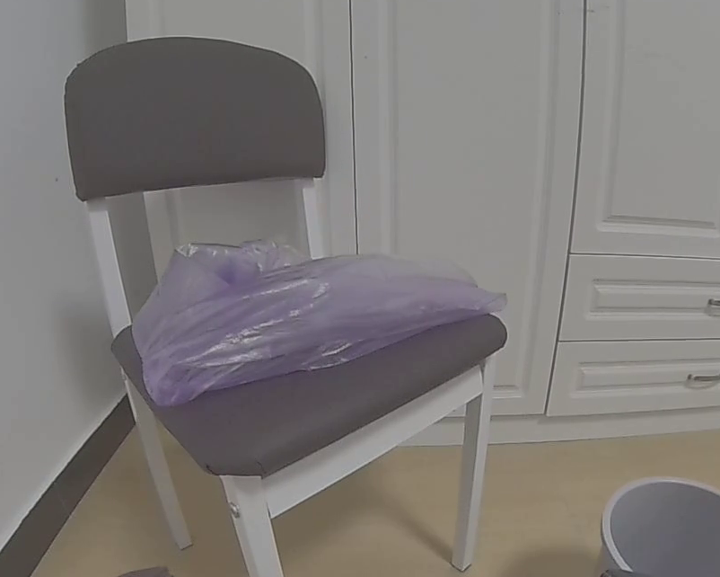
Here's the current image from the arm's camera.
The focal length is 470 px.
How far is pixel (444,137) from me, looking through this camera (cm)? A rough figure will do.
78 centimeters, roughly.
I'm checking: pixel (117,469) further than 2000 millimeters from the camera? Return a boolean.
false
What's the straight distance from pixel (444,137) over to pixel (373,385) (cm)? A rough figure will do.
Approximately 53 centimeters.
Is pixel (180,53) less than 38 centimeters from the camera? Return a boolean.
false
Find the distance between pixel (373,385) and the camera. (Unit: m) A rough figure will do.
Estimated at 0.40 meters.
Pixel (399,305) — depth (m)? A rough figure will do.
The depth is 0.46 meters.
